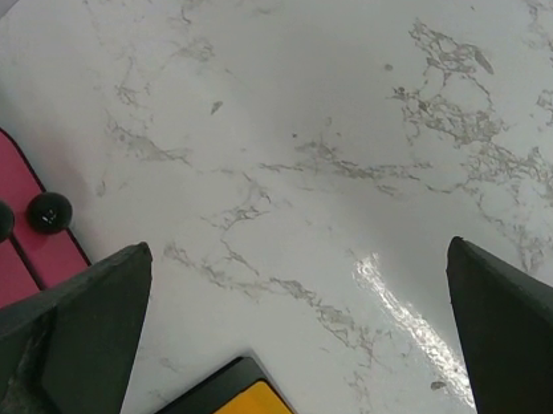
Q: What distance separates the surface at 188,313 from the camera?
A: Approximately 39.5 cm.
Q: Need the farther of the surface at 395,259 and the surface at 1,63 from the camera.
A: The surface at 1,63.
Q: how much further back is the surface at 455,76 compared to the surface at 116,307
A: Approximately 21.3 cm.
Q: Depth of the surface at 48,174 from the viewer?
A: Approximately 41.4 cm.
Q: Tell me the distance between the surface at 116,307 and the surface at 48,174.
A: Approximately 32.6 cm.
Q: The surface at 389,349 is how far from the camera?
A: Approximately 36.2 cm.
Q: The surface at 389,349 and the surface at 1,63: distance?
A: Approximately 36.9 cm.
